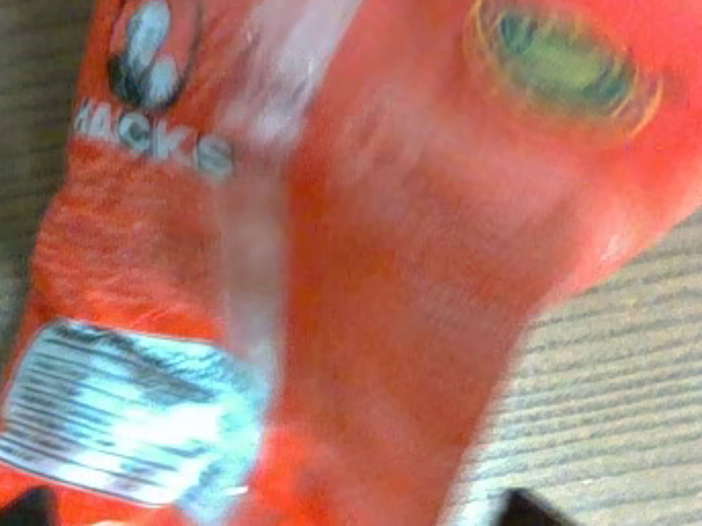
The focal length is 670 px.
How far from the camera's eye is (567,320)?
15.0cm

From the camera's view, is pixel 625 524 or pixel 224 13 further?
pixel 625 524

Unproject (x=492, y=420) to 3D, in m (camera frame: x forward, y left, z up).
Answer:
(0.153, -0.031, -0.035)

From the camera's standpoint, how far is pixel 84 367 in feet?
0.332

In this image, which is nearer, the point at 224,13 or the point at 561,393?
the point at 224,13

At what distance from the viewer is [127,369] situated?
102 millimetres

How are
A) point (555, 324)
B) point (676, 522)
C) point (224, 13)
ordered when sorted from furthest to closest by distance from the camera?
point (676, 522) > point (555, 324) > point (224, 13)

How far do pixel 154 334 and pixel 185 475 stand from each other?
0.081ft

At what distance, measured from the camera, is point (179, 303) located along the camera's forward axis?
10.2cm

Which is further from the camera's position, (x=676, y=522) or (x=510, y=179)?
(x=676, y=522)

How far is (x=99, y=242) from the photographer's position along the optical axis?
0.099 meters

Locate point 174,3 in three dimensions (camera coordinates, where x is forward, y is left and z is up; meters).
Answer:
(0.094, 0.025, 0.037)

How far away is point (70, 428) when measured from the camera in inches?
4.00

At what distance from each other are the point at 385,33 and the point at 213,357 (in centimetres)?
5.6

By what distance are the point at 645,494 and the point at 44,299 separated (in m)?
0.145

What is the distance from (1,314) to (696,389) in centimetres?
15.4

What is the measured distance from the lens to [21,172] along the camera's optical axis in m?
0.118

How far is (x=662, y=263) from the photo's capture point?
0.151 m

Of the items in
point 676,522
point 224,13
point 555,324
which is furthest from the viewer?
point 676,522

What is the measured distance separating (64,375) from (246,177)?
43mm

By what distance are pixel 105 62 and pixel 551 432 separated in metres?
0.123

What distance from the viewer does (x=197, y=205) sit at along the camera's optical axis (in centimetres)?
10.0

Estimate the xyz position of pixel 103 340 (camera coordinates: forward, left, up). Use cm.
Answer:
(10.1, 3.9, -1.2)
